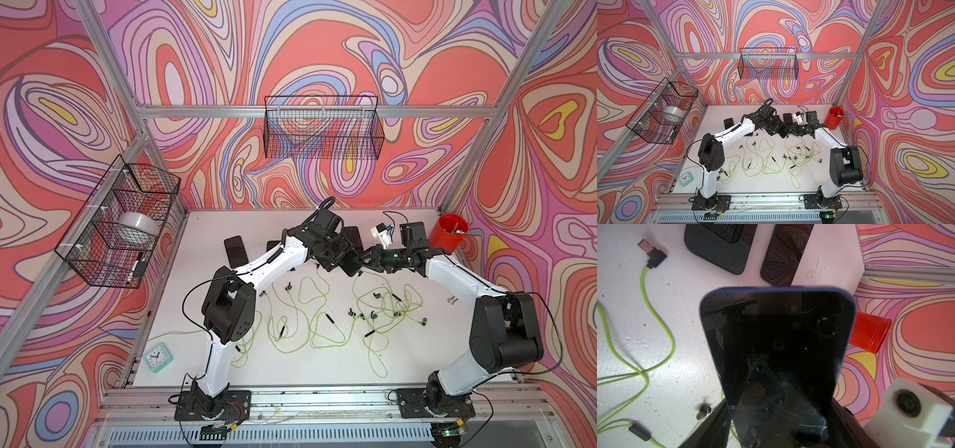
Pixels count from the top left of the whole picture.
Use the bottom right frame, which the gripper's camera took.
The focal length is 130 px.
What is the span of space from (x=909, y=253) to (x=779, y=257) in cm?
46.2

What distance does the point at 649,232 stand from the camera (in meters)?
0.12

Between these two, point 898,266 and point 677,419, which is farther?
point 898,266

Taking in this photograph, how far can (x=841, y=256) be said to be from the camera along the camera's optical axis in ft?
1.14

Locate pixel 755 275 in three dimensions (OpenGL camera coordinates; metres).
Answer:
(-0.035, 0.089, -0.202)

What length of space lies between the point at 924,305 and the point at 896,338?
127 millimetres

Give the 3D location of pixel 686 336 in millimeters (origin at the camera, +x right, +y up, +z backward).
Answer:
(-121, -3, -168)

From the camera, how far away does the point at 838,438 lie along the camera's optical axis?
0.07 m

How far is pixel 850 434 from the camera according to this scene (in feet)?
0.20

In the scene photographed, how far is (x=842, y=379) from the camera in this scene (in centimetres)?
53.1

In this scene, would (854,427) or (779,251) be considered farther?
(779,251)

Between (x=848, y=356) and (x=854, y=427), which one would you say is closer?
(x=854, y=427)

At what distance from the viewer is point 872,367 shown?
47.3 centimetres

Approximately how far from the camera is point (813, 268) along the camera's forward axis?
288mm

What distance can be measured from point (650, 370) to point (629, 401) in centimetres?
4.1

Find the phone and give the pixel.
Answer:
[776,344]

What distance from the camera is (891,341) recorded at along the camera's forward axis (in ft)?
1.49

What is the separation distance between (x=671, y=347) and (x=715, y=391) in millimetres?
109
